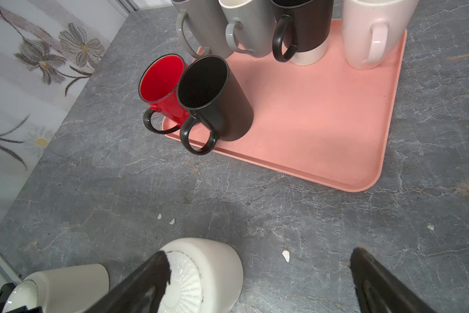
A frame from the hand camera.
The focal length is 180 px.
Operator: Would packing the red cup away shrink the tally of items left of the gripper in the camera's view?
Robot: yes
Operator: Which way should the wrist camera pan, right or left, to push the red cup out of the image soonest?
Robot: right
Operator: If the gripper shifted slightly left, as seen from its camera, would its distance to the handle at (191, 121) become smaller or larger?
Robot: smaller
